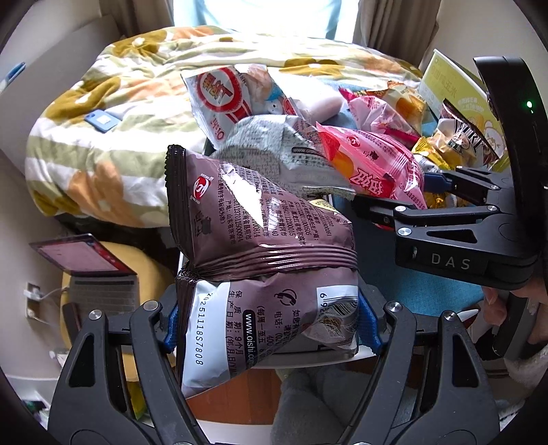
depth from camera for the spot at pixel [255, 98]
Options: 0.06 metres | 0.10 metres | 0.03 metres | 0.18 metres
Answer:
0.18 metres
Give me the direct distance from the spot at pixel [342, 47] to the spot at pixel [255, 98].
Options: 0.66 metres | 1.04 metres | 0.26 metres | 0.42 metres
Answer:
1.04 metres
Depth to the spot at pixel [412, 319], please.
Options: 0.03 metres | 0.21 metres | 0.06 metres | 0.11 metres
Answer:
0.06 metres
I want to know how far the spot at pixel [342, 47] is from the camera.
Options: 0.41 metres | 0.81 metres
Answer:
0.81 metres
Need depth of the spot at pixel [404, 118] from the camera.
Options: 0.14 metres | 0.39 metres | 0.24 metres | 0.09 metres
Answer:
0.24 metres
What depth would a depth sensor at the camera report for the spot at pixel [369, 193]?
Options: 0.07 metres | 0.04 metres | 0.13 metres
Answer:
0.13 metres
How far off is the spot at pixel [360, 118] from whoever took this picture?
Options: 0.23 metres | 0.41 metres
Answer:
0.23 metres
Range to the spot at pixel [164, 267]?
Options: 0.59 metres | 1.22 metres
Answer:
0.59 metres
